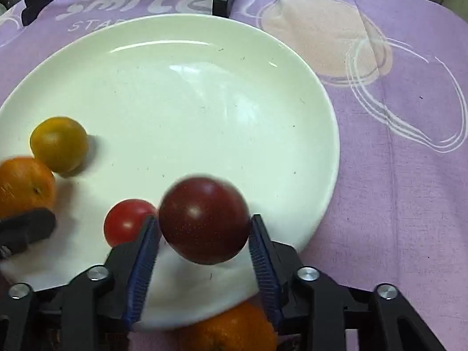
<question>Would pulling the cloth at (425, 183) to the right bring it closer to the centre of the photo?</question>
<answer>No</answer>
<question>For the quickest grab of the cloth at (425, 183), should the gripper parked at the right or left edge of the picture be used?</question>
<answer>Right</answer>
